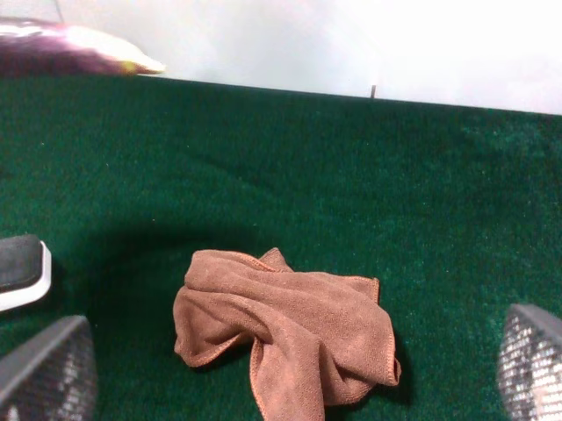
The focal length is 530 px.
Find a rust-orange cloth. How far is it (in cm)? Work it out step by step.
Position in the image: (286, 328)
Opposite edges: (176, 334), (393, 334)
Size in pixels = 393 - 176 = 217 px
Actual size: about 17.4 cm
Distance = focal length * actual size / size in pixels = 530 * 17.4 / 217 = 42.5 cm
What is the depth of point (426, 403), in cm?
39.7
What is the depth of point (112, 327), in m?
0.457
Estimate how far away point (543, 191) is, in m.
0.545
